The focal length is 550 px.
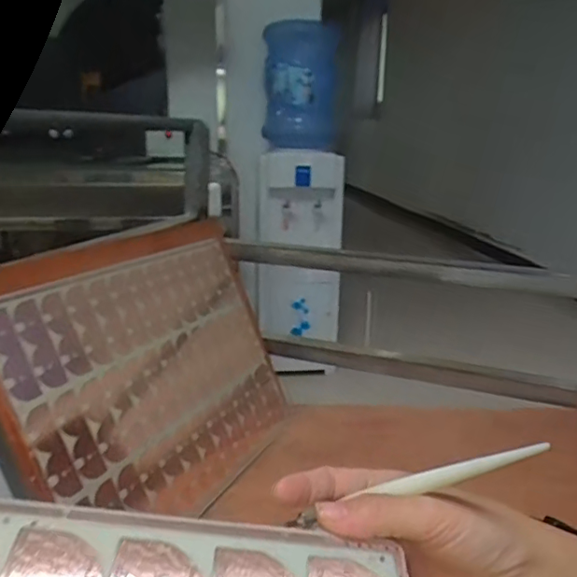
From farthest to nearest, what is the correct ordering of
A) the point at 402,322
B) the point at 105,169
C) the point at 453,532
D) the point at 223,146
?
the point at 223,146
the point at 105,169
the point at 402,322
the point at 453,532

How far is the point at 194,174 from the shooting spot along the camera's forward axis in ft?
3.662

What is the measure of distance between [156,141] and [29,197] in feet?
1.319

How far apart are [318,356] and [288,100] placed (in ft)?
3.061

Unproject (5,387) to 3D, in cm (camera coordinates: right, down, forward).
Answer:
(-33.0, 11.6, 64.6)

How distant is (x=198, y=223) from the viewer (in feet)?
3.597

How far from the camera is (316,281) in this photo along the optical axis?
1.837 m

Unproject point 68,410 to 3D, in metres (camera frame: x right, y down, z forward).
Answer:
(-0.280, 0.155, 0.707)

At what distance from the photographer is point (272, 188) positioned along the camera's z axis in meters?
1.719

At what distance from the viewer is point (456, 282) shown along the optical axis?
1019 mm

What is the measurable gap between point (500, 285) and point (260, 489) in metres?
0.555

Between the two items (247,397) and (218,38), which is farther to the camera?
(218,38)

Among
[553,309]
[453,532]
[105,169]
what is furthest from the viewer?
[105,169]

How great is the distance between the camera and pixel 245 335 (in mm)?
1083

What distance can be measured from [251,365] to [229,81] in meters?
1.192

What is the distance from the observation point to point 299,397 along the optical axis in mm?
1835

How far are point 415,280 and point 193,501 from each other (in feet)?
1.802

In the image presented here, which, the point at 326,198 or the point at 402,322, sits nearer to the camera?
the point at 402,322

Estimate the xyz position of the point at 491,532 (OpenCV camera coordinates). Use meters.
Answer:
(0.099, 0.119, 0.270)

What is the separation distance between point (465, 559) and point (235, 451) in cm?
73.6

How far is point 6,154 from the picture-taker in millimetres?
1663

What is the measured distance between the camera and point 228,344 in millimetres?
1031

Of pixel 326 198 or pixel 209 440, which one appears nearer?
pixel 209 440
